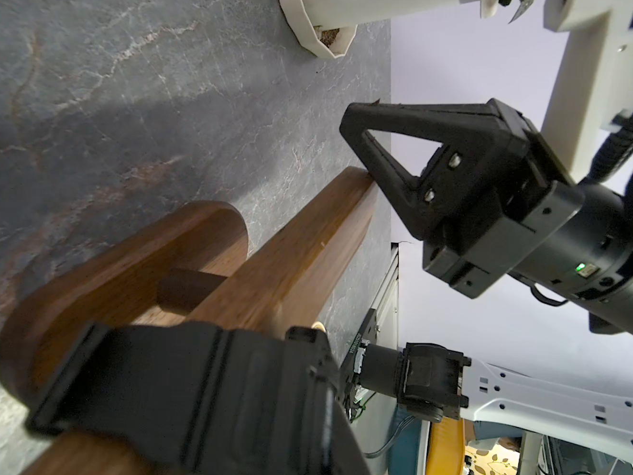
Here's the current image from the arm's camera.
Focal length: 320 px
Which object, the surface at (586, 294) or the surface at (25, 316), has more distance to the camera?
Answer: The surface at (586, 294).
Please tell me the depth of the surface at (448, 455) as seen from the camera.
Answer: 75.7 cm.
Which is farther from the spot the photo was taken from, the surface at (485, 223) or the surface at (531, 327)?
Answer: The surface at (531, 327).
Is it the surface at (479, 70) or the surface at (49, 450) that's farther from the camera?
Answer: The surface at (479, 70).
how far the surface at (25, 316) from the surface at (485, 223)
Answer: 18.3 cm.
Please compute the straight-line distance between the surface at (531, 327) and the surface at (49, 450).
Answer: 84.5 cm.
